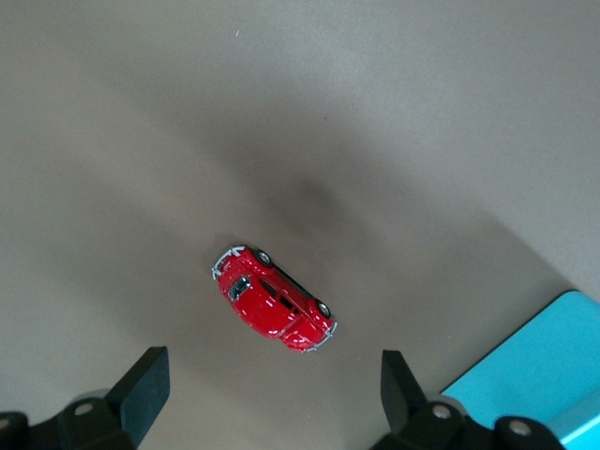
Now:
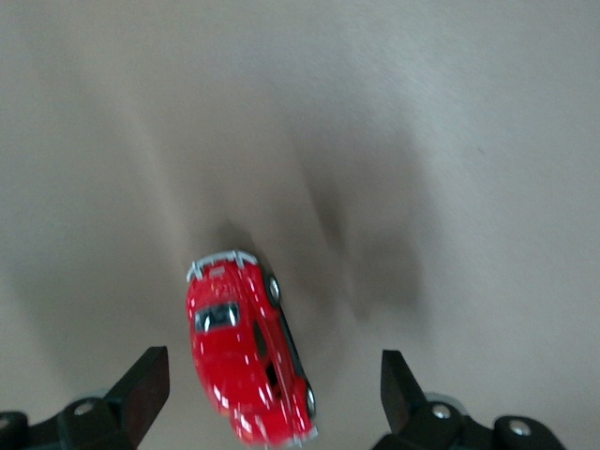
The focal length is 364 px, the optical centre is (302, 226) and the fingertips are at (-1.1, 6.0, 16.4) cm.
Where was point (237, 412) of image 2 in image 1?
[283, 334]
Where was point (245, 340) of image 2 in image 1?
[261, 292]
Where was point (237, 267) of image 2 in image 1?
[236, 256]
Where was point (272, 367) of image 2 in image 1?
[284, 299]
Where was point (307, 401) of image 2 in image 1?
[322, 310]
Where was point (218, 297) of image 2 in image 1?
[235, 278]
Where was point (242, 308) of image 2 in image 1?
[250, 277]
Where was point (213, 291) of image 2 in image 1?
[230, 277]
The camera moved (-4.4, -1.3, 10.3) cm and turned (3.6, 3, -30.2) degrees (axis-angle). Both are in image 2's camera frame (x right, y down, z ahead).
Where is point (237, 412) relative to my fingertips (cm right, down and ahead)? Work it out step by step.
In image 1: (283, 334)
Lens distortion: small
Corrected for the turn = (283, 334) rotated by (-3.6, -3, 30.2) degrees = (205, 329)
Parallax in y = 329 − 412 = -83 px
Pixels from centre = 329 − 226 = 103 px
Depth = (focal length × move down − pixels from centre × move ahead) ÷ parallax = (364 × (-1.3) − 103 × 10.3) ÷ (-83) = (-473.2 − 1060.9) ÷ (-83) = -1534.1 ÷ (-83) = 18.5 cm
Right of the camera = (x − centre x) × depth ÷ focal length = (237 − 302) × 18.5 ÷ 364 = -3.3 cm
Down from the camera = (y − centre y) × depth ÷ focal length = (412 − 226) × 18.5 ÷ 364 = 9.5 cm
From the fingertips = (right, down, depth) − fingertips = (-3.3, 9.5, 18.5) − (-1.1, 6.0, 16.4) = (-2.2, 3.5, 2.1) cm
Is that point where the fingertips would close? no
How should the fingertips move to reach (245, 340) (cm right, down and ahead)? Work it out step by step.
In image 1: (261, 292)
Lens distortion: small
Corrected for the turn = (261, 292) rotated by (-3.6, -3, 30.2) degrees = (208, 280)
Parallax in y = 280 − 340 = -60 px
Pixels from centre = 280 − 226 = 54 px
Depth = (focal length × move down − pixels from centre × move ahead) ÷ parallax = (364 × (-1.3) − 54 × 10.3) ÷ (-60) = (-473.2 − 556.2) ÷ (-60) = -1029.4 ÷ (-60) = 17.2 cm
Right of the camera = (x − centre x) × depth ÷ focal length = (245 − 302) × 17.2 ÷ 364 = -2.7 cm
Down from the camera = (y − centre y) × depth ÷ focal length = (340 − 226) × 17.2 ÷ 364 = 5.4 cm
From the fingertips = (right, down, depth) − fingertips = (-2.7, 5.4, 17.2) − (-1.1, 6.0, 16.4) = (-1.6, -0.6, 0.8) cm
Is that point where the fingertips would close? maybe
